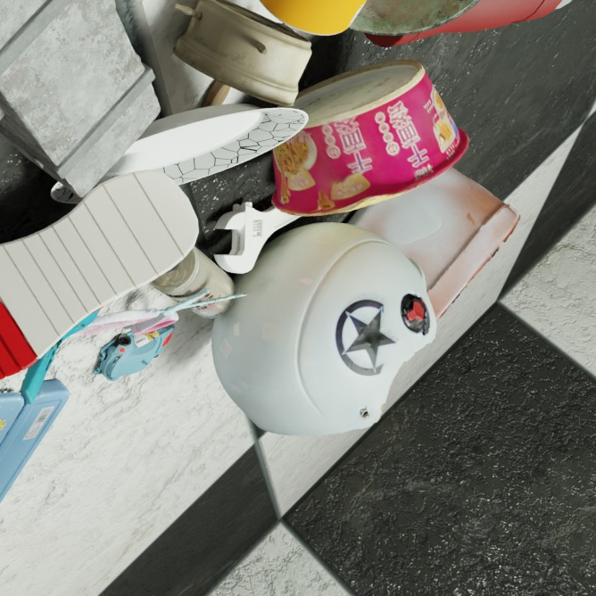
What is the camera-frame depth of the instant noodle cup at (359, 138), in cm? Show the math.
Edges: (272, 201), (468, 135)
Actual size parallel to the image plane ~ 18.1 cm
Size in pixels = sqrt((468 - 272)**2 + (201 - 135)**2) = 207 px
Focal length ~ 820 px
Distance = focal length * actual size / size in pixels = 820 * 18.1 / 207 = 71.7 cm
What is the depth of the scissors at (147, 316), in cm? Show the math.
Edges: (74, 335), (244, 294)
Actual size parallel to the image plane ~ 16.2 cm
Size in pixels = sqrt((244 - 74)**2 + (335 - 294)**2) = 175 px
Distance = focal length * actual size / size in pixels = 820 * 16.2 / 175 = 75.9 cm
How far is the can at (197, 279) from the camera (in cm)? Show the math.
Edges: (175, 266), (226, 309)
Actual size parallel to the image plane ~ 6.6 cm
Size in pixels = sqrt((226 - 175)**2 + (309 - 266)**2) = 67 px
Distance = focal length * actual size / size in pixels = 820 * 6.6 / 67 = 80.8 cm
